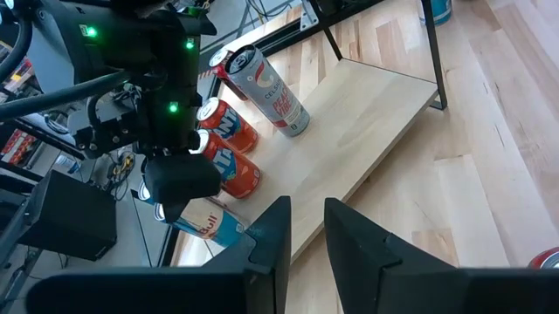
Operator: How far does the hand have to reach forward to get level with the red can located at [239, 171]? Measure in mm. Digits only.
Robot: 301
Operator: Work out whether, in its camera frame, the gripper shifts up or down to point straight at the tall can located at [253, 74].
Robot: up
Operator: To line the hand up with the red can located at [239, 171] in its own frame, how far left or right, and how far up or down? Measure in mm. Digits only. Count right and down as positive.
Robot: (-75, 108)
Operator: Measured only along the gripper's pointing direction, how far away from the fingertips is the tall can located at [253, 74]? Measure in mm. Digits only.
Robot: 303
